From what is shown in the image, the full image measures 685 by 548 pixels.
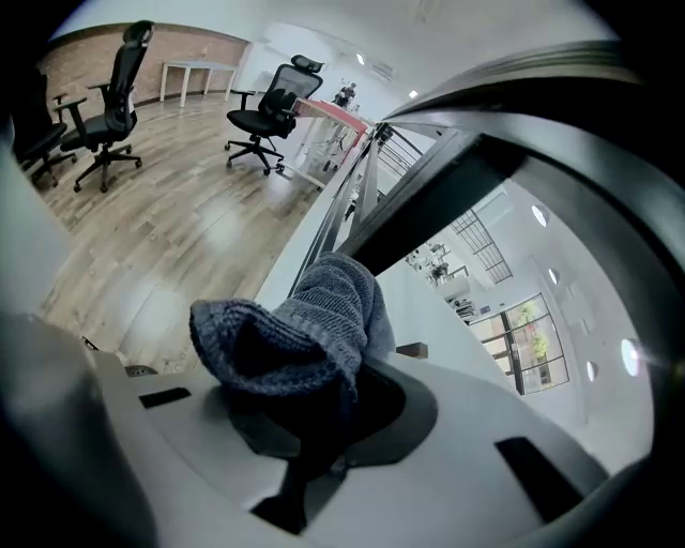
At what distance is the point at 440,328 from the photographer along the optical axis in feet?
4.814

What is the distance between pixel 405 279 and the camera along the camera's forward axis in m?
2.315

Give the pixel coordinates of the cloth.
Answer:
[305,320]

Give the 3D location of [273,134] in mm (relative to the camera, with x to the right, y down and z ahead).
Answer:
(-586, -1180, 1102)

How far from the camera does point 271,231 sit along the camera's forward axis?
1124 mm

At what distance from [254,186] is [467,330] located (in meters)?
2.335

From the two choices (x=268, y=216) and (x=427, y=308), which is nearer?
(x=268, y=216)

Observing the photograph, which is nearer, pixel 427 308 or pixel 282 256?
pixel 282 256

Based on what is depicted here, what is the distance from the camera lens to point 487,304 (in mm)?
5202

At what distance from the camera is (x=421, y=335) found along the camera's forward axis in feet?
5.287

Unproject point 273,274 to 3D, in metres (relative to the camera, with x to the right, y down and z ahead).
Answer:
(-0.390, 0.026, 0.894)

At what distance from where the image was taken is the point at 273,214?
3.984 feet

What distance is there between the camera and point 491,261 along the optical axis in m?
4.692

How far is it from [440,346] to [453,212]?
174.1cm

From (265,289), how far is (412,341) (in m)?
1.635

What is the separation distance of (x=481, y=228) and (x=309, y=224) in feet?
18.327

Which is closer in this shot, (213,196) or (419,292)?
(213,196)

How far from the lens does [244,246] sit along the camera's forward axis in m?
0.962
